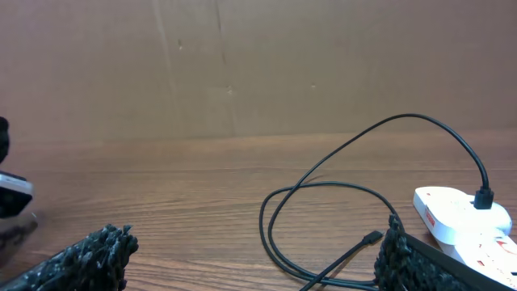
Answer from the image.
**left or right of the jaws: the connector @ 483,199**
right

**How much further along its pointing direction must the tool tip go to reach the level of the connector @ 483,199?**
145 mm

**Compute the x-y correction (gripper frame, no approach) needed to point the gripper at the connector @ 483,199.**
right: 228 mm; down: 88 mm

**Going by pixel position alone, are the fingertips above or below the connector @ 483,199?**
below

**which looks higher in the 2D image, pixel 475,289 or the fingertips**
the fingertips

